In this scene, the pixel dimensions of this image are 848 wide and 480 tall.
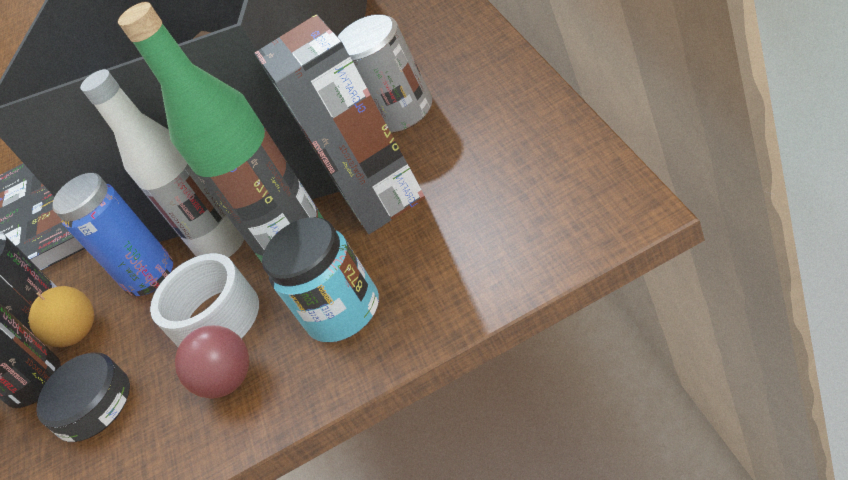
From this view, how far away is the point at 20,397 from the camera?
0.95 meters

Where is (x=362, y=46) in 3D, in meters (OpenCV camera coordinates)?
(-0.064, -0.200, 0.982)

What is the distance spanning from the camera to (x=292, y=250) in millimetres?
822

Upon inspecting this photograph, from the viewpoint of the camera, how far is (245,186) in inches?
33.74

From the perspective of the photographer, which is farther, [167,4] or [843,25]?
[843,25]

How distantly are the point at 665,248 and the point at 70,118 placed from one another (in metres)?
0.59

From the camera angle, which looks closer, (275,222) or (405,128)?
(275,222)

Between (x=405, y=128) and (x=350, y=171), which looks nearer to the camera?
(x=350, y=171)

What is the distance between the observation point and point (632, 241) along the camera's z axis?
813 mm

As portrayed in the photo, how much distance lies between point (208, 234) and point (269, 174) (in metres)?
0.16

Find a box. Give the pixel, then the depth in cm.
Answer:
[341,122], 86.6 cm

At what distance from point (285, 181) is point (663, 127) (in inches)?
15.15

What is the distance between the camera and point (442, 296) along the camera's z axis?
85.4cm

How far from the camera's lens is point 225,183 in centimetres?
85.2

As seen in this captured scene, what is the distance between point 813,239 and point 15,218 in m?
1.36

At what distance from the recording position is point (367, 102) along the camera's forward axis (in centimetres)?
86.6

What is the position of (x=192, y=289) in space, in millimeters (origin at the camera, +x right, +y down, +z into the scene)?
(-235, 50, 963)

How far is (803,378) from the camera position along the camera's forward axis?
0.98 metres
